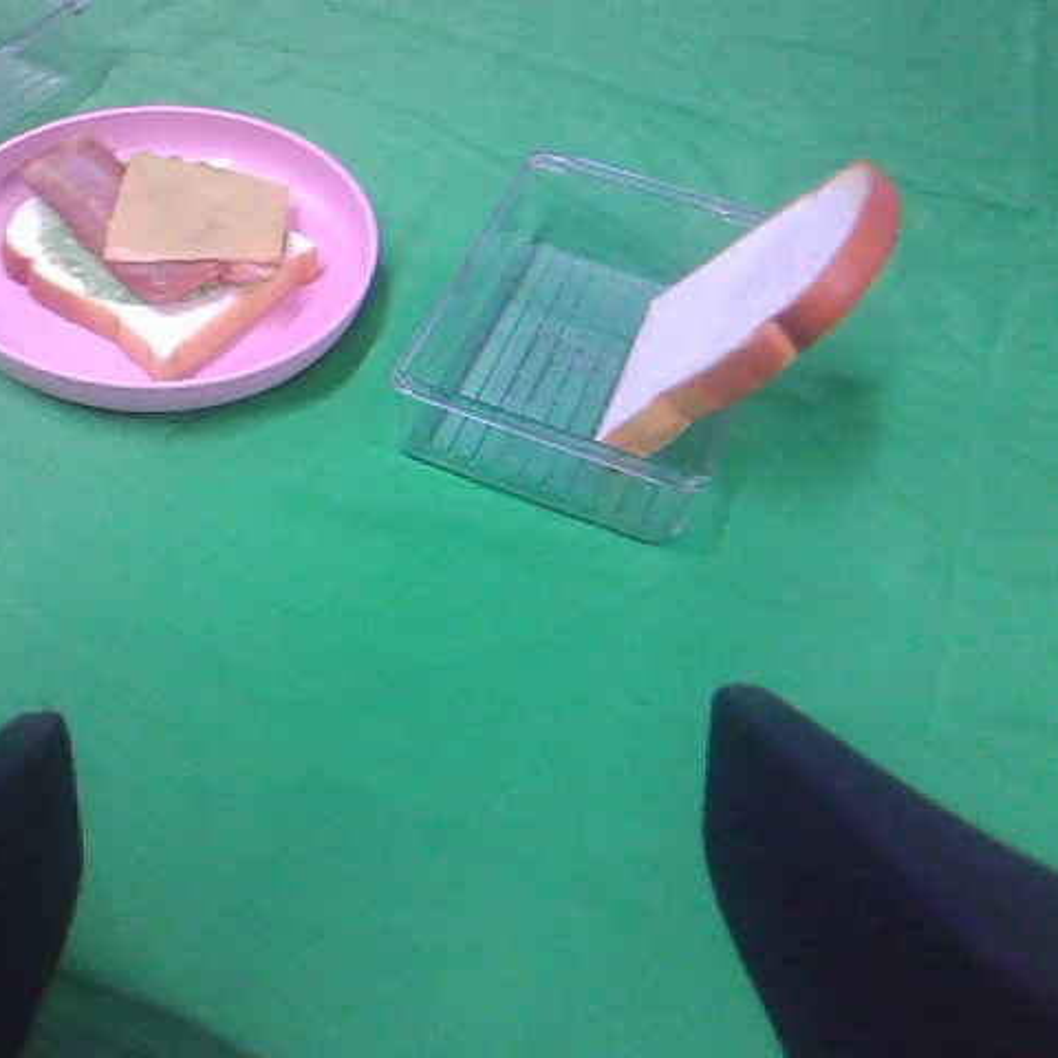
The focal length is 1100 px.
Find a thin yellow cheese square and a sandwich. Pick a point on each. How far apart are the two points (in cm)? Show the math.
Thin yellow cheese square: pixel (184, 210), depth: about 52.2 cm
Sandwich: pixel (164, 254), depth: about 49.7 cm
Gap in the image plane: about 2.7 cm
Depth gap = 52.2 - 49.7 = 2.5 cm
Distance = sqrt(gap in the image plane^2 + depth gap^2) = sqrt(2.7^2 + 2.5^2) = 3.7 cm
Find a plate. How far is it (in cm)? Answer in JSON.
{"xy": [31, 342], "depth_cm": 49.5}
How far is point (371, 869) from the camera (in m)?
0.36
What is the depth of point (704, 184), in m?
0.64
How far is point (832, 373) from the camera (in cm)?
53.6
